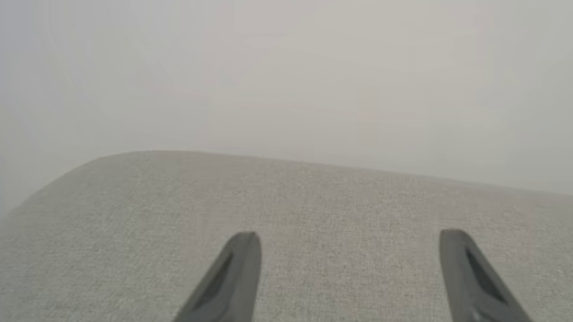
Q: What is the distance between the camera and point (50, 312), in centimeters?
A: 30.3cm
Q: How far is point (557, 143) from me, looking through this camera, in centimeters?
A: 63.3cm
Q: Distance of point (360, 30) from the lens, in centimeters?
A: 62.4cm
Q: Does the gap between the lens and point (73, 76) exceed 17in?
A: Yep
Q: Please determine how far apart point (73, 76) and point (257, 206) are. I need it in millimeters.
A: 475mm
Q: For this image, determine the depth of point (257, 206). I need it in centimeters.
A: 41.1cm
